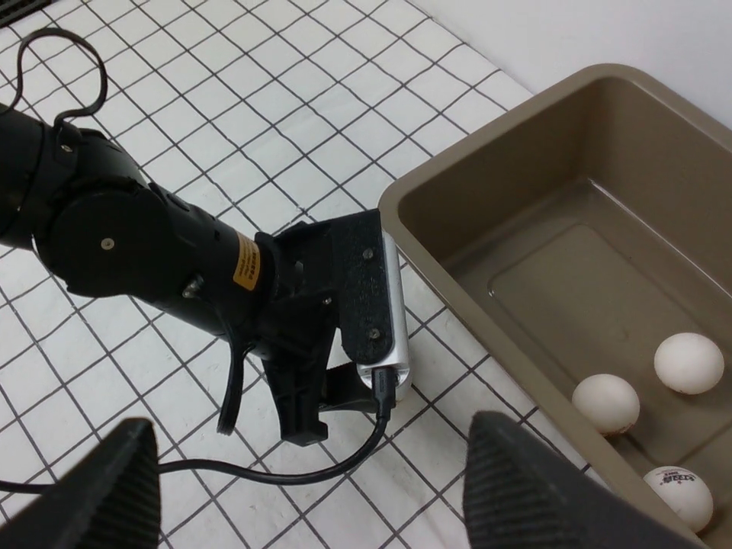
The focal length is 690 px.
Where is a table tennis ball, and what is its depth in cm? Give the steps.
Pixel: (687, 355)
Edge pixels: (675, 390), (703, 335)
Size in pixels = √((703 − 675)² + (390 − 335)²) = 62 px
True size ≈ 3.9 cm
Distance = focal length × true size / size in pixels = 690 × 3.9 / 62 = 43.4 cm
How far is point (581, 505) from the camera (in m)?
0.085
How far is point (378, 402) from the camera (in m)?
0.327
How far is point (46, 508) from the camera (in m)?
0.087
